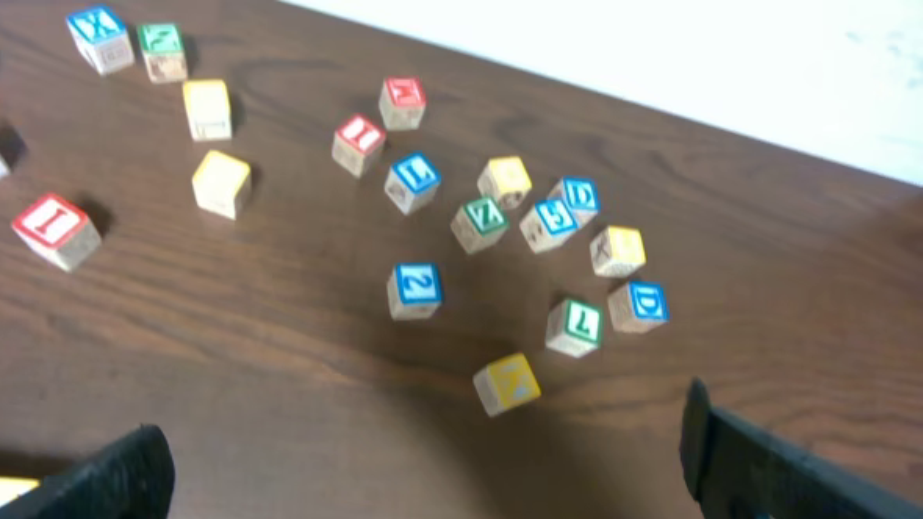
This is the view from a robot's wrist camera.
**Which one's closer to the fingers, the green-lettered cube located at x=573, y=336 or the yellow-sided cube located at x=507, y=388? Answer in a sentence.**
The hand is nearer to either the green-lettered cube located at x=573, y=336 or the yellow-sided cube located at x=507, y=388, and that one is the yellow-sided cube.

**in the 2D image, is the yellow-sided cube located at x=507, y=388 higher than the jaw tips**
Yes.

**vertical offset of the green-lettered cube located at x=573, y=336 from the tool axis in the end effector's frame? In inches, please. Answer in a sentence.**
In the gripper frame, the vertical correction needed to align with the green-lettered cube located at x=573, y=336 is 4.8 inches down.

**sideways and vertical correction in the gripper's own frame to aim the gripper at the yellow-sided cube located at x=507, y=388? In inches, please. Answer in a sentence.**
Aligning the claw with the yellow-sided cube located at x=507, y=388 in the gripper frame takes 2.3 inches to the right and 5.4 inches down.

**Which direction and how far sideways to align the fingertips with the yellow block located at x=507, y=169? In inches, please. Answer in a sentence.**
Measured left/right from the fingertips, the yellow block located at x=507, y=169 sits 2.8 inches to the right.

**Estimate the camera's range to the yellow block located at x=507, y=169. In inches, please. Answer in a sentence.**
Looking through the camera, the yellow block located at x=507, y=169 is about 16.6 inches away.

